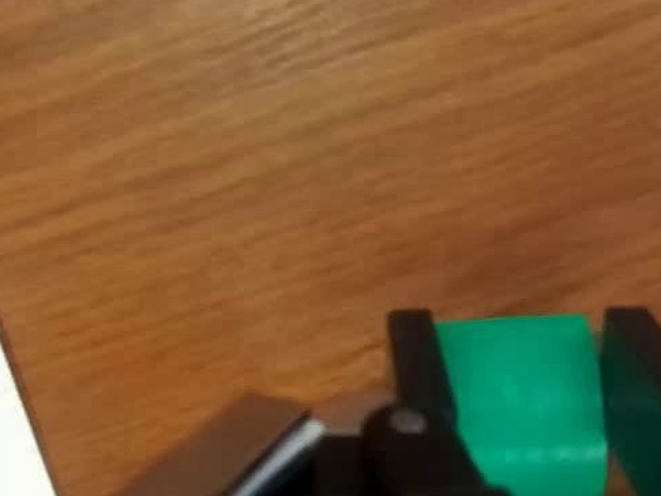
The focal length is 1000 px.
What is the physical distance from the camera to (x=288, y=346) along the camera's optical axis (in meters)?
0.20

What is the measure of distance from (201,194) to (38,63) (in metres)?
0.04

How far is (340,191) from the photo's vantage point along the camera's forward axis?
0.642 feet

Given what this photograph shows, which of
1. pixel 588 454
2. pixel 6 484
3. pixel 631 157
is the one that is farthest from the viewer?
pixel 6 484

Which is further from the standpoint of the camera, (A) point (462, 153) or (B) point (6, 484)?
(B) point (6, 484)

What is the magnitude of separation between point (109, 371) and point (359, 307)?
52 mm

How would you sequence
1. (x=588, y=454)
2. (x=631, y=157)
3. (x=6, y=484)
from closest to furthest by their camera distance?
(x=588, y=454), (x=631, y=157), (x=6, y=484)

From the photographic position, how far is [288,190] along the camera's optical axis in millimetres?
197

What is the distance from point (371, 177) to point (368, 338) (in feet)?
0.10

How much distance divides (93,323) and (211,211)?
33mm

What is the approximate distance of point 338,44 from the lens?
7.64 inches

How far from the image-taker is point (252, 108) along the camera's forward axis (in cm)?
19.7

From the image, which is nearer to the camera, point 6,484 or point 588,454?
point 588,454

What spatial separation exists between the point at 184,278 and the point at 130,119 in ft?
0.11

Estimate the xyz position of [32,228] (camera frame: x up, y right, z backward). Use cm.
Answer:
(0.4, -6.0, -20.4)

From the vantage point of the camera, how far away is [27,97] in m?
0.20

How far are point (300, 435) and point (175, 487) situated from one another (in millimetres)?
17

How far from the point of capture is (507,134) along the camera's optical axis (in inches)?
7.51

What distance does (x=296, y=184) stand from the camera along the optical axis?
0.645 feet

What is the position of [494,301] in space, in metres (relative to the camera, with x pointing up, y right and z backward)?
(-0.010, 0.032, -0.193)

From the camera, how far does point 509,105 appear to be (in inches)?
7.50

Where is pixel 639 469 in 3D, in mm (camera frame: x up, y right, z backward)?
(-34, 47, -150)

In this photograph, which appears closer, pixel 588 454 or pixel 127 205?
pixel 588 454
